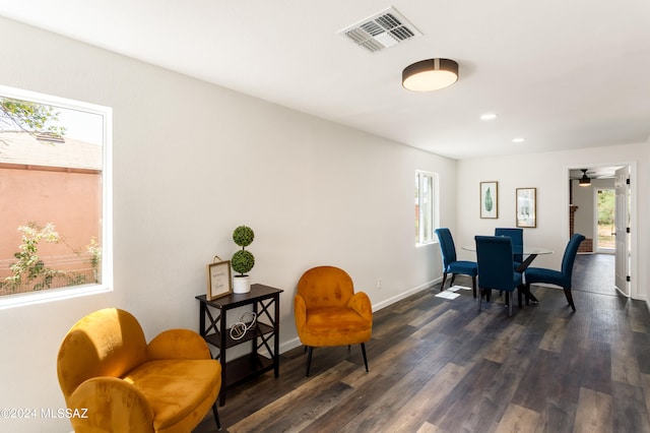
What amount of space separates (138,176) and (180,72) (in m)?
0.86

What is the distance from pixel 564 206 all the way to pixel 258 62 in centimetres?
576

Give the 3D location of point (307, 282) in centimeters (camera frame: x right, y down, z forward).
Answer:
(-18, 66, 323)

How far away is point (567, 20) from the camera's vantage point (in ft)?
5.78

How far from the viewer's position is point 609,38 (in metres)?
1.93

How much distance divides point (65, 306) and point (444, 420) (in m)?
2.50

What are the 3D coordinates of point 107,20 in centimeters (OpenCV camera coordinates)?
(-120, -108, 178)

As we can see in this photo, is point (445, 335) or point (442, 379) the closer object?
point (442, 379)

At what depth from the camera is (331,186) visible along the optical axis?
3744 millimetres

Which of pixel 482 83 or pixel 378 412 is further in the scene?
pixel 482 83

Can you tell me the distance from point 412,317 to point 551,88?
289 centimetres

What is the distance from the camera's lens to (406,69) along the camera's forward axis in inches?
92.2

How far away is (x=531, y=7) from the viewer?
1656 millimetres

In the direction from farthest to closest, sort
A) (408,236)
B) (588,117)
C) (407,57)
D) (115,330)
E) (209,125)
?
1. (408,236)
2. (588,117)
3. (209,125)
4. (407,57)
5. (115,330)

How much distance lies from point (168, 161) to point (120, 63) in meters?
0.69

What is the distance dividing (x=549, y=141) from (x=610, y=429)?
13.4ft

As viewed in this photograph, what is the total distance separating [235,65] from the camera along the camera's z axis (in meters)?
2.32

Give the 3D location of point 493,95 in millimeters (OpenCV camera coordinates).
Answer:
(1513, -1093, 2906)

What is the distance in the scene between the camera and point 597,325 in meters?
3.85

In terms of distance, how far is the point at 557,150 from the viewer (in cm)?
561

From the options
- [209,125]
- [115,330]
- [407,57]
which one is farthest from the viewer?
[209,125]

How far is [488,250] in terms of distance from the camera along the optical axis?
436 cm

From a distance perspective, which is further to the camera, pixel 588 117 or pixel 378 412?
pixel 588 117
